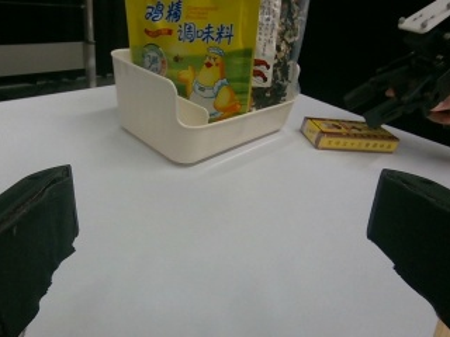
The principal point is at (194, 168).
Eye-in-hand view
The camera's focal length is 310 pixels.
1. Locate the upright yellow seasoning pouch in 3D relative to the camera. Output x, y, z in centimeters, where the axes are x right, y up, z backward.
[0.1, 12.8, -32.4]
